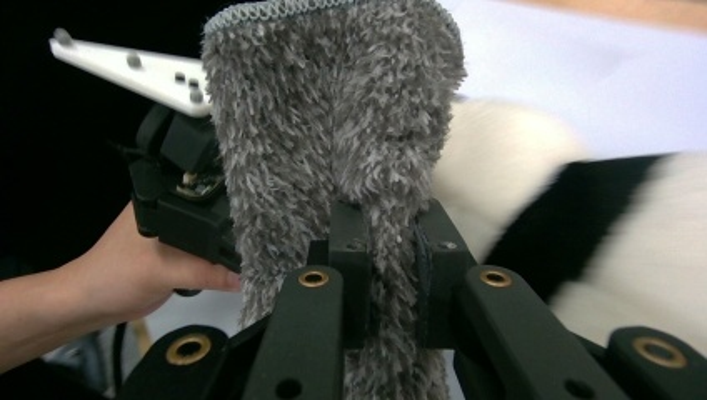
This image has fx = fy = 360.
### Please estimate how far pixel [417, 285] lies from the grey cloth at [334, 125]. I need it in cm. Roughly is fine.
5 centimeters

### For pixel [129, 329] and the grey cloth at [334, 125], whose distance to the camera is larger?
pixel [129, 329]

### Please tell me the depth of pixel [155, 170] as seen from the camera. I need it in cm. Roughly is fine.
19 centimeters

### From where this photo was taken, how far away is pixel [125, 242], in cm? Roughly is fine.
21 centimeters

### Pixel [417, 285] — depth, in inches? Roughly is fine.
3 inches

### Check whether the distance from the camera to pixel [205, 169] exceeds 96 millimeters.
yes

